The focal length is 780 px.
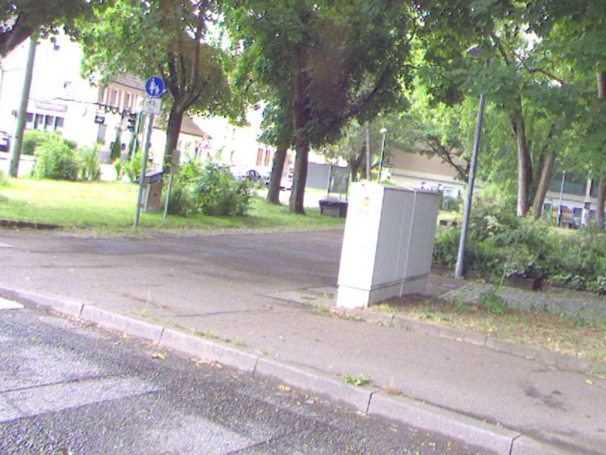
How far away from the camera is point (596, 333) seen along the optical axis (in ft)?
27.5

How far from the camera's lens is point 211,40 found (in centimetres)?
3606

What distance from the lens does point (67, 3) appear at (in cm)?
1515

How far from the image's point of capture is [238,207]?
2284 centimetres

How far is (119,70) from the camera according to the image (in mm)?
27187

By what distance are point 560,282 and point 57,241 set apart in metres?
8.98

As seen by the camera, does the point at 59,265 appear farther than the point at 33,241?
No

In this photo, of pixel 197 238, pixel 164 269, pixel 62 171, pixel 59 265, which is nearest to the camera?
pixel 59 265

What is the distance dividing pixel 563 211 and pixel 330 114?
3677 centimetres

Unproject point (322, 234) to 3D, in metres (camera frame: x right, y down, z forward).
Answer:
(0.56, 0.17, 20.89)

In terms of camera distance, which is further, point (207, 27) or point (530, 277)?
point (207, 27)

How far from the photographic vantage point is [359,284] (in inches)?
332

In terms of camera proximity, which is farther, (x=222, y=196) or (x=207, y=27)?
(x=207, y=27)

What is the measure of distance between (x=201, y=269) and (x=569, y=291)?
7105 millimetres

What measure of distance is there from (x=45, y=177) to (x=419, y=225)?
23.8m

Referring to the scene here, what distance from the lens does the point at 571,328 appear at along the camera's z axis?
840 cm

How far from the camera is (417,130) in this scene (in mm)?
58695

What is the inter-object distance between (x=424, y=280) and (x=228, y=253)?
4.68 meters

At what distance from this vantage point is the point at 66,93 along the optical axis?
61378 mm

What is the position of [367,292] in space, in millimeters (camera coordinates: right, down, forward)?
(704, 660, 8390)

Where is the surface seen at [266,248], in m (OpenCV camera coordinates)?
(-0.66, 0.38, 15.37)

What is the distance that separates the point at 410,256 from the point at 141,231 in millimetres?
7699

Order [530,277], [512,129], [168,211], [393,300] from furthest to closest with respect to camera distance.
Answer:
[512,129], [168,211], [530,277], [393,300]
